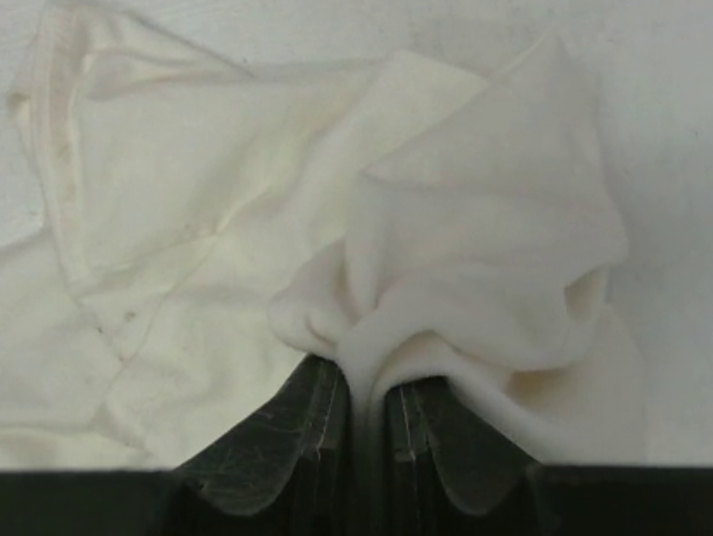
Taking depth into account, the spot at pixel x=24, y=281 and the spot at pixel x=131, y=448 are 8.9 cm apart.
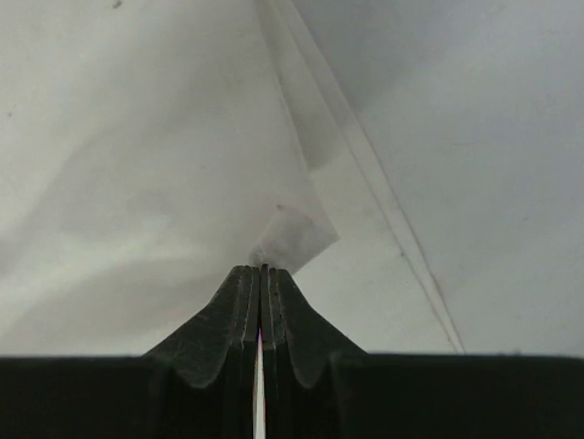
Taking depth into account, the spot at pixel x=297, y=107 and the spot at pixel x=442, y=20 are 5.8 cm apart.
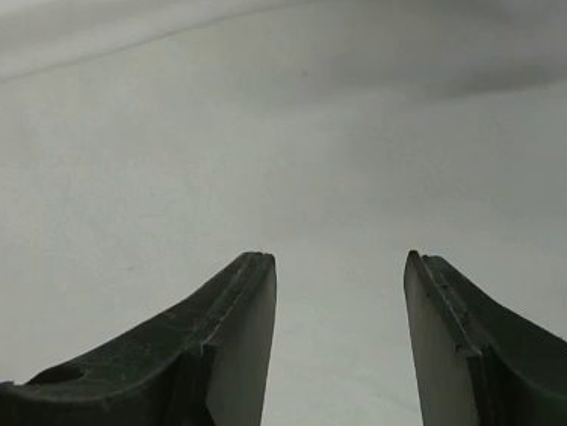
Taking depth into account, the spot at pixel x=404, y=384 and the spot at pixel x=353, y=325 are 4.2 cm apart.
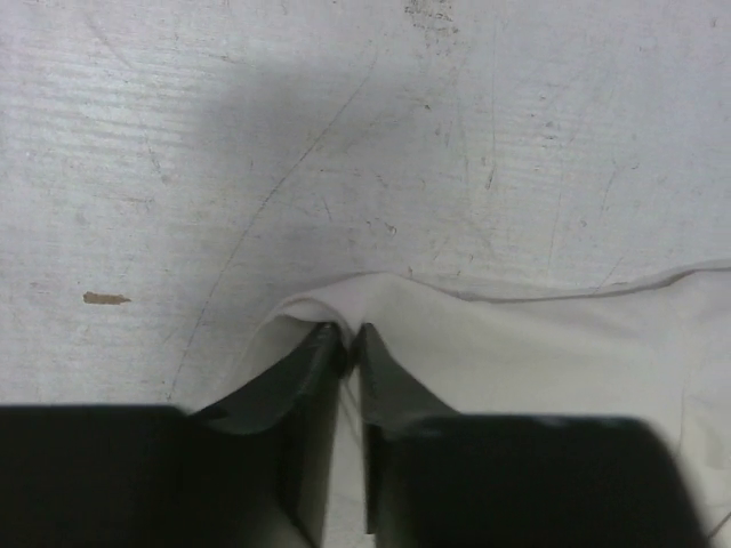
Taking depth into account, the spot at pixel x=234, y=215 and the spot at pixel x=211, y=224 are 0.7 cm apart.
